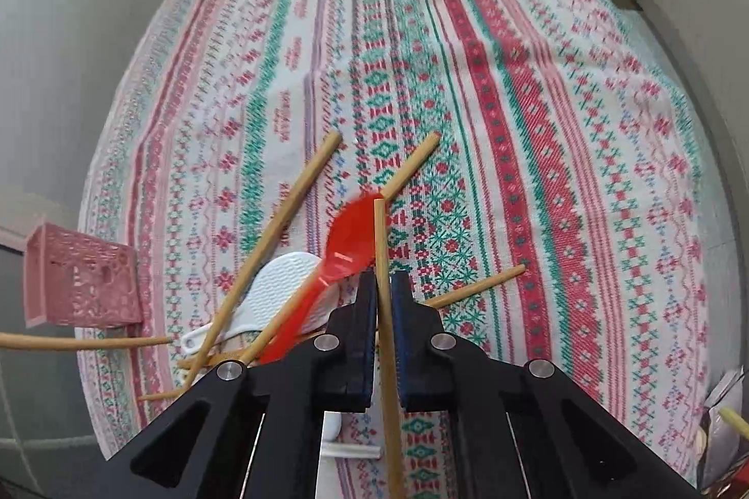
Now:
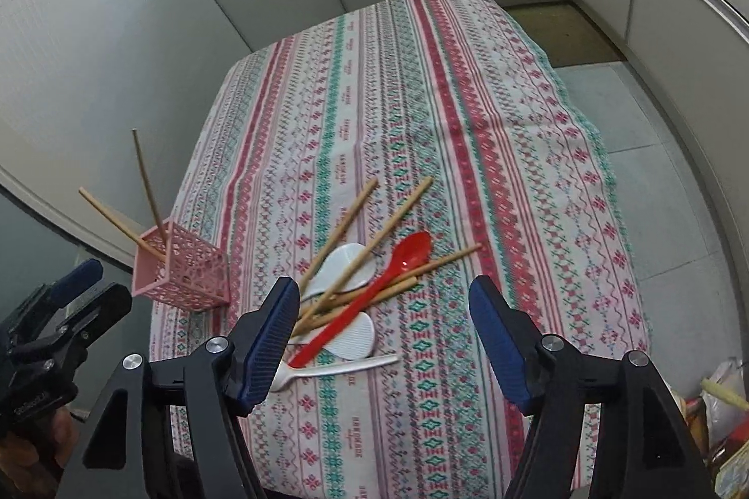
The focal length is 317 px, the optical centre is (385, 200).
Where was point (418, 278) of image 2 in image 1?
hidden
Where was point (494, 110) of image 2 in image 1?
[534, 34]
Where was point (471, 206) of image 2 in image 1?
[508, 194]
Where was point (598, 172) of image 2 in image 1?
[684, 156]
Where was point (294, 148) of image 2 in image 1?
[221, 85]
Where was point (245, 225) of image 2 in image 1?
[153, 205]
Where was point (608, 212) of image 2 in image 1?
[694, 220]
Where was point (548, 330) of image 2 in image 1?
[606, 401]
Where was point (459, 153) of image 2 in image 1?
[483, 96]
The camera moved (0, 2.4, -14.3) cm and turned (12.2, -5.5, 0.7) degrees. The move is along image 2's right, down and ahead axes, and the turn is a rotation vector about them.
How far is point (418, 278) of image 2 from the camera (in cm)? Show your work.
In image 1: hidden, so can't triangulate
Estimated depth ~ 28.3 cm
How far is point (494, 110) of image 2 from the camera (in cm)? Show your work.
In image 1: (534, 34)
Lens distortion: too large to triangulate
Estimated depth ~ 34.1 cm
